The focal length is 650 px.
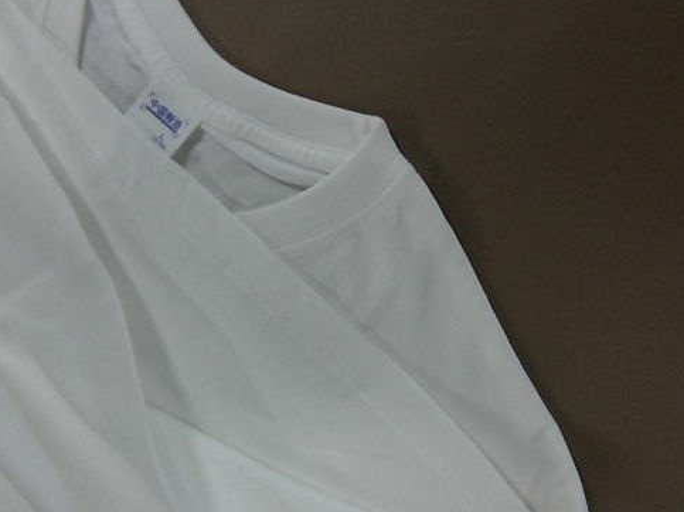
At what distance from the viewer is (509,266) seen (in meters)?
0.267

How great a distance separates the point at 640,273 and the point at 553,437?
0.246 ft

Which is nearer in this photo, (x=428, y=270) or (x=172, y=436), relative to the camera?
(x=428, y=270)

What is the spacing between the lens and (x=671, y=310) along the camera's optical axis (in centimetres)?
25.3

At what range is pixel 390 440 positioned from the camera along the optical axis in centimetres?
28.4

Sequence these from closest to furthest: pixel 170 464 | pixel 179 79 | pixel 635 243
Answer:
1. pixel 635 243
2. pixel 179 79
3. pixel 170 464

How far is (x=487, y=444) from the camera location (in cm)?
27.3

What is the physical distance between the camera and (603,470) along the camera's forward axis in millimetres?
267

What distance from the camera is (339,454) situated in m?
0.290

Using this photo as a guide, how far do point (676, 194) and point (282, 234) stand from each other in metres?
0.161

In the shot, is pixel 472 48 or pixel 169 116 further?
pixel 169 116

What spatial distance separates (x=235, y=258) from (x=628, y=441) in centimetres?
18.1

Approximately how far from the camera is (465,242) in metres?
0.270

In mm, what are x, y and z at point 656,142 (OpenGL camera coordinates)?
(121, 44, -247)

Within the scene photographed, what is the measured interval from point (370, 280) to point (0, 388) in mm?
199

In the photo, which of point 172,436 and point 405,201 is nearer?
point 405,201

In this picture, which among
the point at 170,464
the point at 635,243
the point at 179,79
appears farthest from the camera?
the point at 170,464

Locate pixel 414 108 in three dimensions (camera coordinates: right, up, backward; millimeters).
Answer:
(30, 61, -269)

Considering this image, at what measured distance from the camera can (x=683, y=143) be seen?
0.801 ft

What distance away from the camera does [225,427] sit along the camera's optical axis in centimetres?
30.3

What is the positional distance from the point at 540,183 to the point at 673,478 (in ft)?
0.423

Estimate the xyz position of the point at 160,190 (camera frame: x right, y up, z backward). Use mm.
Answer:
(-82, 30, -300)

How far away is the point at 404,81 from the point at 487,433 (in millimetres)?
150
